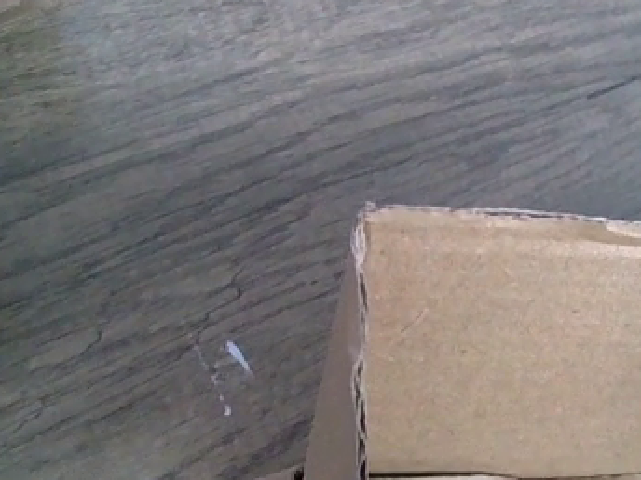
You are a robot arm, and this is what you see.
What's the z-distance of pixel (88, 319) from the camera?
Around 22.2 centimetres.

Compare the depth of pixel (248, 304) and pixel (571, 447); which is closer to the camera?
Should be pixel (571, 447).

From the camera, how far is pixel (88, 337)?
Roughly 22.0 centimetres from the viewpoint.

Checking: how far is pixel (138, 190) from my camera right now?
24.0 centimetres or so.

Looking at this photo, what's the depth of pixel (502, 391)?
Pixel (502, 391) sits about 12.6 centimetres away.

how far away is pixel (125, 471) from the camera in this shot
I'd say 21.0 centimetres.

